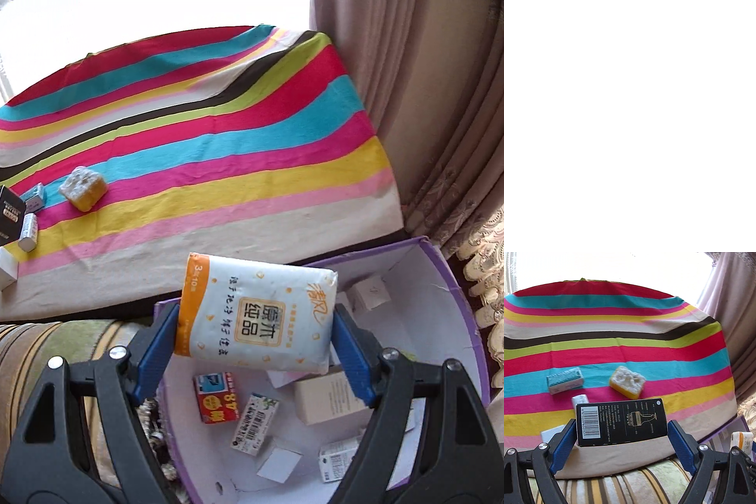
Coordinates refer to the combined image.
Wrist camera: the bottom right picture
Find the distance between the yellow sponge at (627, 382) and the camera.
approx. 23.9 centimeters
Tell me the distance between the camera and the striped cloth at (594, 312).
approx. 45.1 centimeters
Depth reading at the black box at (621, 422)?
approx. 10.2 centimeters
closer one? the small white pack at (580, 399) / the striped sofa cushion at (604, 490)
the striped sofa cushion
